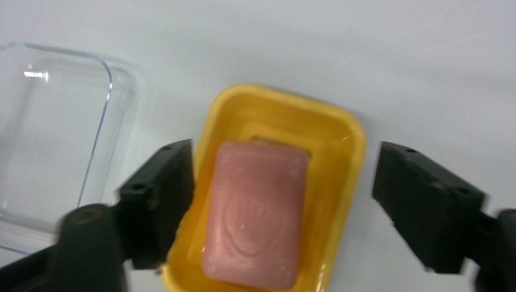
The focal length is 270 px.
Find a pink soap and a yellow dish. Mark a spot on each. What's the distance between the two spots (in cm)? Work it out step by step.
Pink soap: at (251, 251), depth ≈ 13.9 cm
Yellow dish: at (257, 112), depth ≈ 17.0 cm
Offset across the image ≈ 7.7 cm
Depth offset = 17.0 − 13.9 = 3.1 cm
Total distance = √(offset across the image² + depth offset²) = √(7.7² + 3.1²) = 8.3 cm
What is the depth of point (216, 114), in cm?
15.6
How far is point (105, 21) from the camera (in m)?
0.210
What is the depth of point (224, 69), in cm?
19.7
